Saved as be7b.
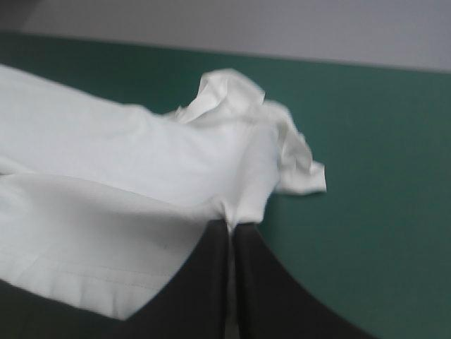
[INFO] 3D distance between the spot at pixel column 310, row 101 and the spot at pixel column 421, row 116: 0.190 meters.
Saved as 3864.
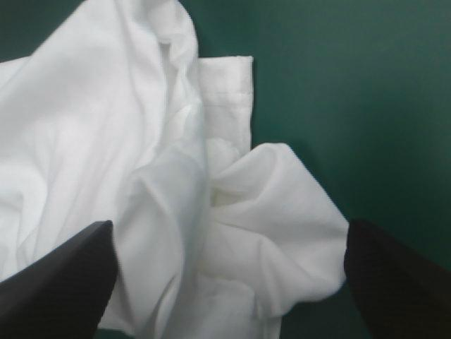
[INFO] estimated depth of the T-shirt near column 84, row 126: 0.175 meters.
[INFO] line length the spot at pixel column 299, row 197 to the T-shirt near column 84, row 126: 0.110 meters.
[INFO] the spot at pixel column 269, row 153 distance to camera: 0.145 meters.
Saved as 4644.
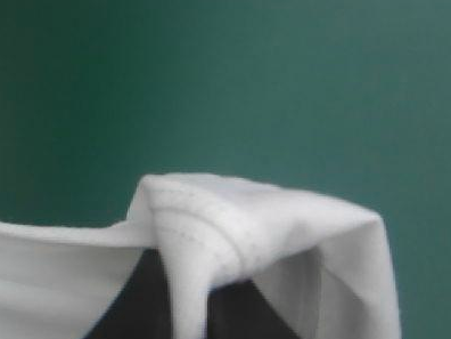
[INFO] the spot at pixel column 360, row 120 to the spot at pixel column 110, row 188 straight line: 0.246 meters.
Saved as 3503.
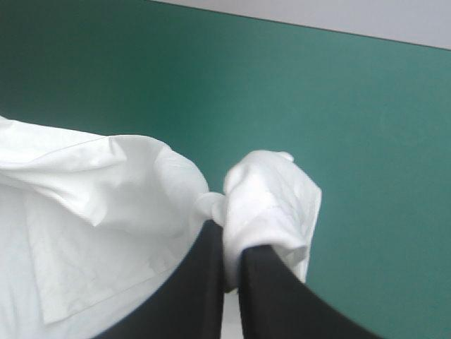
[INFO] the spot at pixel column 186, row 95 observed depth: 0.488 meters.
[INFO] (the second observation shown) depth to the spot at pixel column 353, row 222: 0.116 meters.
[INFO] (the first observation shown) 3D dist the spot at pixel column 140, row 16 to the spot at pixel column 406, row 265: 0.711 meters.
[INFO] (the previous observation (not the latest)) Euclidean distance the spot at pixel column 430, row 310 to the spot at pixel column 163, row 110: 0.291 meters.
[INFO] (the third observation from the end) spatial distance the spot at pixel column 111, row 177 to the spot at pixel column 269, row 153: 0.072 meters.
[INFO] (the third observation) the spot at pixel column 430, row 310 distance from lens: 0.487 meters.
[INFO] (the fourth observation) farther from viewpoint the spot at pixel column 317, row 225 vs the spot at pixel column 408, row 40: The spot at pixel column 408, row 40.
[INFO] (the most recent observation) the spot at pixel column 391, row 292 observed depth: 0.380 meters.
